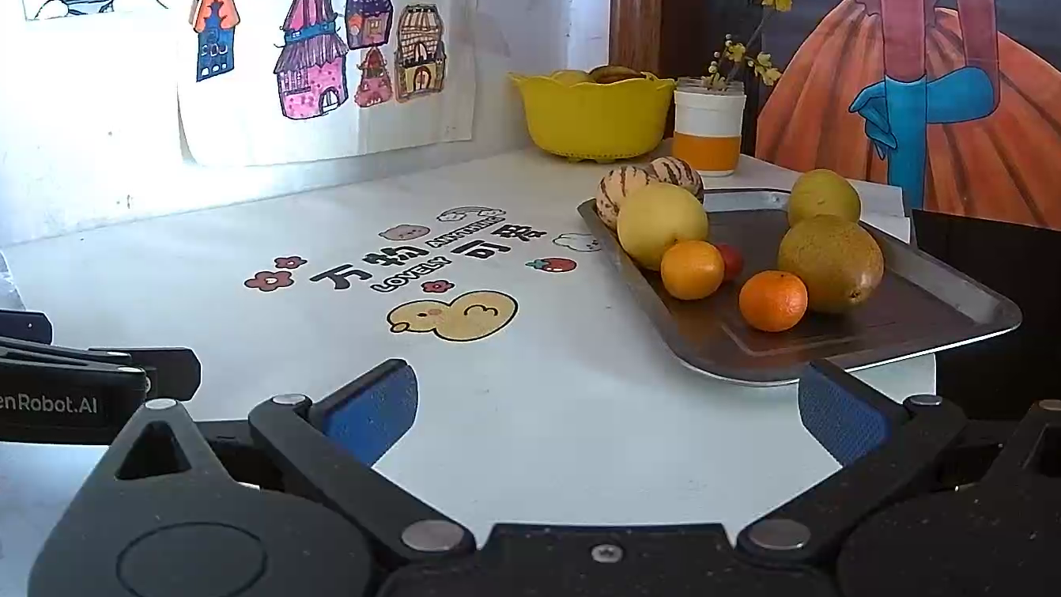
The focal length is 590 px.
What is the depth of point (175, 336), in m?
0.24
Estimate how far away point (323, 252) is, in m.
0.37
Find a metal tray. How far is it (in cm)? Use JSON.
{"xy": [923, 307], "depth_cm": 30.9}
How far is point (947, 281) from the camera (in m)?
0.32
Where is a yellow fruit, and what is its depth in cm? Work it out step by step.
Location: (655, 214)
Edges: (621, 244), (695, 197)
Size in pixels = sqrt((695 - 621)**2 + (244 - 197)**2) = 88 px
True size ~ 5.4 cm
Distance = focal length * true size / size in pixels = 590 * 5.4 / 88 = 36.2 cm
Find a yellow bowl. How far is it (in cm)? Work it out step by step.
Location: (576, 118)
Edges: (526, 114), (666, 118)
Size in pixels = sqrt((666 - 526)**2 + (118 - 114)**2) = 140 px
True size ~ 16.9 cm
Distance = focal length * true size / size in pixels = 590 * 16.9 / 140 = 71.2 cm
